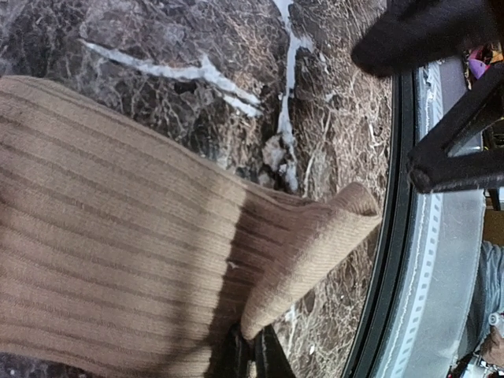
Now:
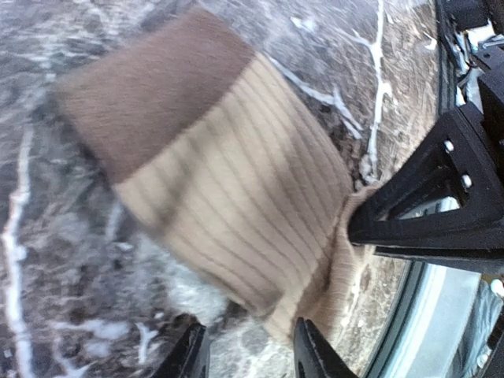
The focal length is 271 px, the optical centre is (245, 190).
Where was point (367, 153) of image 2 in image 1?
[276, 134]
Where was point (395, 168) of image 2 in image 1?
[335, 144]
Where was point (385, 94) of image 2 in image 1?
[302, 49]
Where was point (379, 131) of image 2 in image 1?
[293, 100]
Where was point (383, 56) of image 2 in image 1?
[294, 3]
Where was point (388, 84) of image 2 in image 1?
[307, 37]
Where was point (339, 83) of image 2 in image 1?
[212, 47]
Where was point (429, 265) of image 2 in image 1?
[411, 253]
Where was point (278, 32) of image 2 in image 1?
[101, 8]
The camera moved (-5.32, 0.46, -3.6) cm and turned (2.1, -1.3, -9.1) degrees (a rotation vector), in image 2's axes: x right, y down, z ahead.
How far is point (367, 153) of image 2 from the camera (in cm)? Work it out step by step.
Match in image 1: (276, 134)
Lens distortion: too large to triangulate
Estimated depth: about 14.7 cm
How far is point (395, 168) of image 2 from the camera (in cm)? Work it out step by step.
Match in image 1: (335, 144)
Lens distortion: too large to triangulate
Estimated depth: about 16.8 cm
